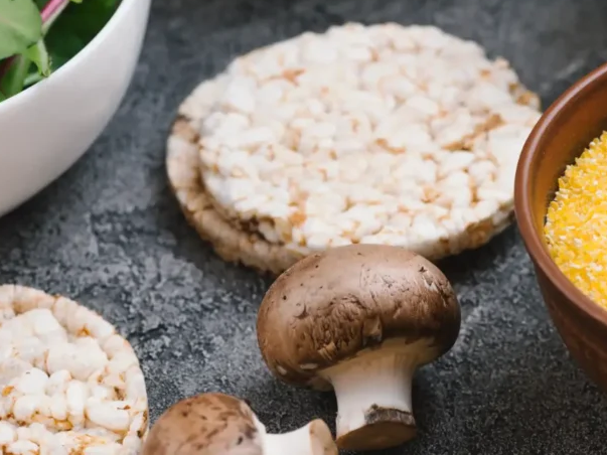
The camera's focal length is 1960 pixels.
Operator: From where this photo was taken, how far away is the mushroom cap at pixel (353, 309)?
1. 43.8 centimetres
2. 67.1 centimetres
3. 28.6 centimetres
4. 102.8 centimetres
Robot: 1.
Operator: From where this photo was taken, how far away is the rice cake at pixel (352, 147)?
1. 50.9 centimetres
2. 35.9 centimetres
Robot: 1.
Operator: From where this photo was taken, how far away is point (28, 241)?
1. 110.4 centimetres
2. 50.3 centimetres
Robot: 2.
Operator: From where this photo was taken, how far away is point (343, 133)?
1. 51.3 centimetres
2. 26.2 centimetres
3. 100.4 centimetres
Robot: 1.
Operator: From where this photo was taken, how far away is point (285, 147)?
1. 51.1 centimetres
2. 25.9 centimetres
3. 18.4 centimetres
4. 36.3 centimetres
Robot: 1.
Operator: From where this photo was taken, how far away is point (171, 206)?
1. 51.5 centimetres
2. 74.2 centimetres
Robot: 1.
